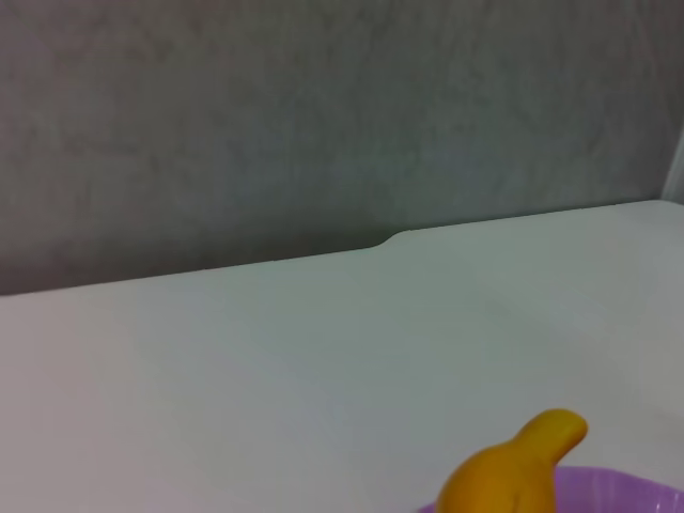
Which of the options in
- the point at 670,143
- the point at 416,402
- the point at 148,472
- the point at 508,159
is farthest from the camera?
the point at 670,143

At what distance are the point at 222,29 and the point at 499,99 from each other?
11.04 inches

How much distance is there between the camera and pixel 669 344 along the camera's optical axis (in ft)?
1.582

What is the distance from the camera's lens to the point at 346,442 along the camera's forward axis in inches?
14.18

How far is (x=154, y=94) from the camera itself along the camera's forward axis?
0.462m

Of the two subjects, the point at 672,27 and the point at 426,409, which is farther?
the point at 672,27

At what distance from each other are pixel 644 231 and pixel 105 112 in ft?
1.739

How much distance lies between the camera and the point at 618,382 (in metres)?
0.433

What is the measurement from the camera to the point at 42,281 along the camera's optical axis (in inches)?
19.27

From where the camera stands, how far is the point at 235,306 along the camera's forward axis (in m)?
0.472

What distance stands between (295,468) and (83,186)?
0.259m

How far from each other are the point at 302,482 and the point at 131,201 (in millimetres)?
261

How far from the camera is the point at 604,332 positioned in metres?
0.488

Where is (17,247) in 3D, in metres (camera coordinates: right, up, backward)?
(-0.225, 0.009, -0.467)

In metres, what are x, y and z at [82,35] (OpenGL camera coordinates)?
(-0.160, 0.143, -0.419)

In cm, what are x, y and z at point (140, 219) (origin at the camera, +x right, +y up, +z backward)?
(-14.9, 3.1, -50.2)

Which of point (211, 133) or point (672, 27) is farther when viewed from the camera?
point (672, 27)

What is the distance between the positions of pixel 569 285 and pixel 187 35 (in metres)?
0.362

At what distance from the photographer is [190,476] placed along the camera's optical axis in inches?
13.05

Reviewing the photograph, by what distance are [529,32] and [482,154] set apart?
11.7 cm

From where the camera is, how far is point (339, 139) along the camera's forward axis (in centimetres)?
55.7

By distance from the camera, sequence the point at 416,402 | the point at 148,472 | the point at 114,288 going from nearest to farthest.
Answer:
the point at 148,472
the point at 416,402
the point at 114,288

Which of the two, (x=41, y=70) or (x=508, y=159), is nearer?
(x=41, y=70)
